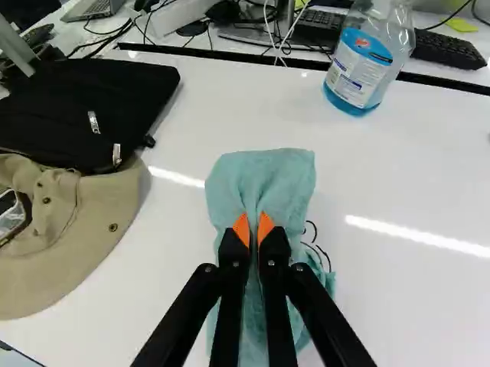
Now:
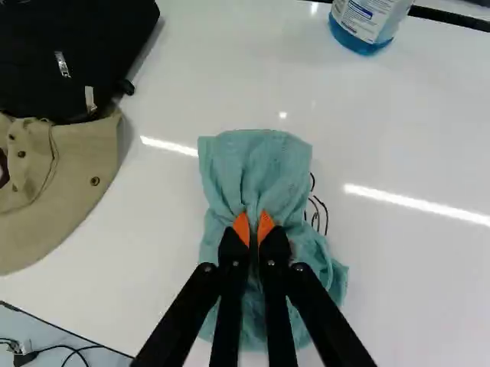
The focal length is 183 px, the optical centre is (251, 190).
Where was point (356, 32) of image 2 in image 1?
[348, 99]
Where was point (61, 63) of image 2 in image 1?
[93, 121]
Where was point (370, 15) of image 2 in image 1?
[360, 87]
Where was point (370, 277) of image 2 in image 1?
[375, 332]
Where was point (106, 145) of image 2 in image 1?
[126, 195]
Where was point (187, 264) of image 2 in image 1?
hidden
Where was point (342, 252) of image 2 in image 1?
[346, 305]
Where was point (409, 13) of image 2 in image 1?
[397, 78]
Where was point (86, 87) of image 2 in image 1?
[115, 144]
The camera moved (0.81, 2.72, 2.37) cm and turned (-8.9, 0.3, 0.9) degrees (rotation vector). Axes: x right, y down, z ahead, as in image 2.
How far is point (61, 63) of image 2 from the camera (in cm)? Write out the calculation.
Match in image 1: (93, 121)
Lens distortion: too large to triangulate
Estimated depth: about 24.2 cm
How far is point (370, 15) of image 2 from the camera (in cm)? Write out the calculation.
Match in image 1: (360, 87)
Lens distortion: too large to triangulate
Estimated depth: about 24.4 cm
